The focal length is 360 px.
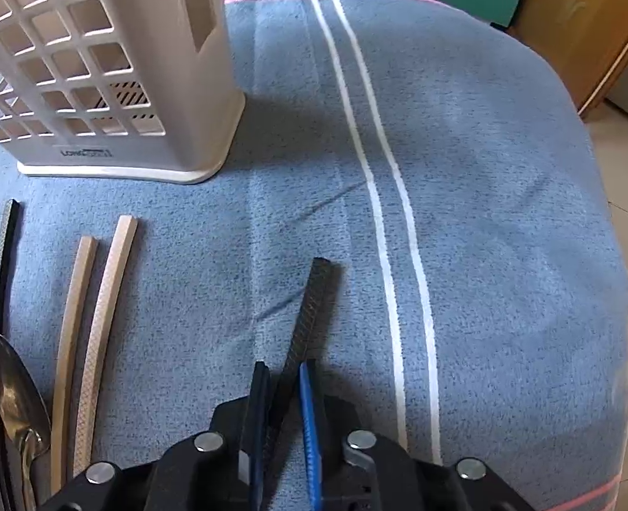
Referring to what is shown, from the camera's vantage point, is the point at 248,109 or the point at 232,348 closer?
the point at 232,348

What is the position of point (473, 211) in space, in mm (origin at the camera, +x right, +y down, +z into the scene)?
(74, -21, 153)

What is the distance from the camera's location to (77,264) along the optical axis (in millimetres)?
135

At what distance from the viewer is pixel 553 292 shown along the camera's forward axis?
0.141 metres

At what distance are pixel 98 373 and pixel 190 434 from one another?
4.6cm

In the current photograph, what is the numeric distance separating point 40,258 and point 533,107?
29.6cm

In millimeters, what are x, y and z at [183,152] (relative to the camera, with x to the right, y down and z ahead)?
(-53, -44, 138)

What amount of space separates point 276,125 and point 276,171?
2.8cm

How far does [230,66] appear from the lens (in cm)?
14.4

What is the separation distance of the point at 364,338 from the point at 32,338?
0.487ft

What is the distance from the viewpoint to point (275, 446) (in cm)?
11.5

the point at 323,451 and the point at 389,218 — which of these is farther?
the point at 389,218

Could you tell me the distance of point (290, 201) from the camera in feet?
0.494

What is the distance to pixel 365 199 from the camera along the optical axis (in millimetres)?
152

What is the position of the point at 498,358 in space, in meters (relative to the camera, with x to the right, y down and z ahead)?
(0.078, 0.041, 0.131)

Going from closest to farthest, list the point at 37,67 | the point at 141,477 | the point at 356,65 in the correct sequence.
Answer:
1. the point at 141,477
2. the point at 37,67
3. the point at 356,65

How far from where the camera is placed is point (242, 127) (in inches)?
6.55

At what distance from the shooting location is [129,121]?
11.7 cm

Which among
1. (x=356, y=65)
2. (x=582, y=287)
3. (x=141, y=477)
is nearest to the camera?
(x=141, y=477)

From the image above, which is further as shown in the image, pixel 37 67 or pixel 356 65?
pixel 356 65

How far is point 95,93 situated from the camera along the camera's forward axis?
0.105m

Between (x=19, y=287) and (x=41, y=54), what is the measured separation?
0.372 ft
